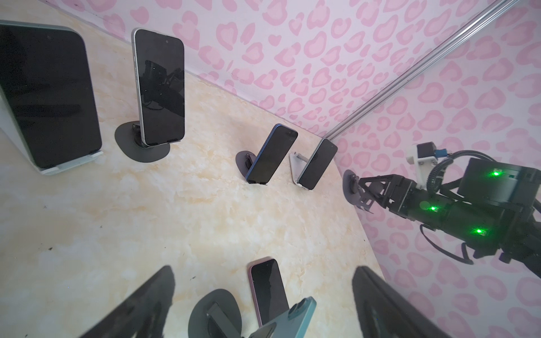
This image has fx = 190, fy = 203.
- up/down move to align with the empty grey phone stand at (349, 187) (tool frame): Down: 16.7cm
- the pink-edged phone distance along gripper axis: 15.7cm
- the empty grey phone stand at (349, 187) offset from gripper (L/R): Right: 22.4cm
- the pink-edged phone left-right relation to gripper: Right
